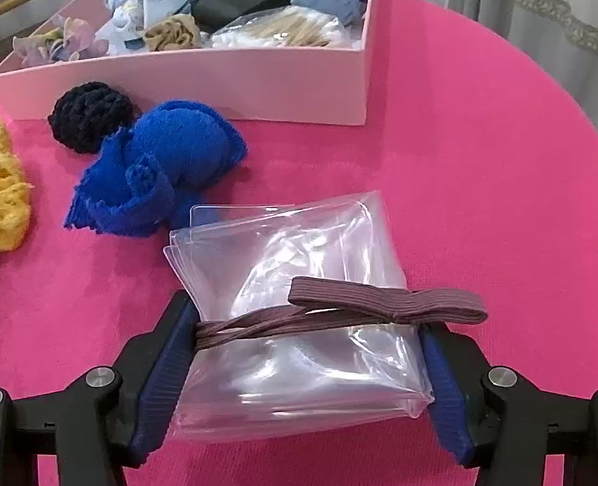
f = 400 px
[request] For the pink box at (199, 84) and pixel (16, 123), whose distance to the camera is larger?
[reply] pixel (16, 123)
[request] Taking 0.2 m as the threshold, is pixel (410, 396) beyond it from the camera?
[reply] nope
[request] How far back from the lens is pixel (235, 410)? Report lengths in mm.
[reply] 99 mm
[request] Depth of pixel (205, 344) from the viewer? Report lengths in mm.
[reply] 105 mm
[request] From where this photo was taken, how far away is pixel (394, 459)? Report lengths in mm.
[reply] 118 mm
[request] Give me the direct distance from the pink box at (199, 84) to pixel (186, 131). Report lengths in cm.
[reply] 5 cm
